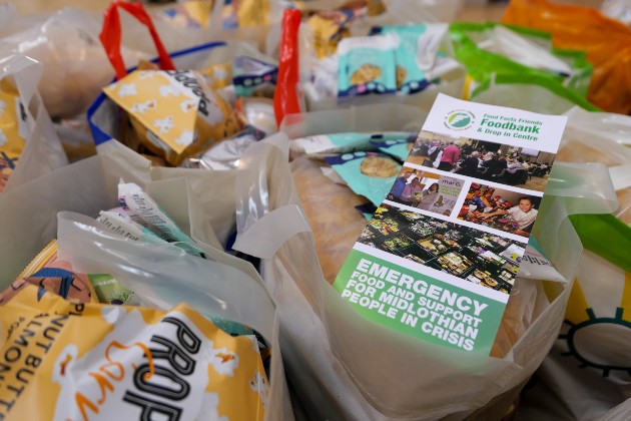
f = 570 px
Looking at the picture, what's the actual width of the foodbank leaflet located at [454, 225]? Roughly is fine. ~4 in.
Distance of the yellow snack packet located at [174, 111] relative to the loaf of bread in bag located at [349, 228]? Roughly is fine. ~8 in.
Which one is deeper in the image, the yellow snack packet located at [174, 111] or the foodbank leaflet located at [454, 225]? The yellow snack packet.
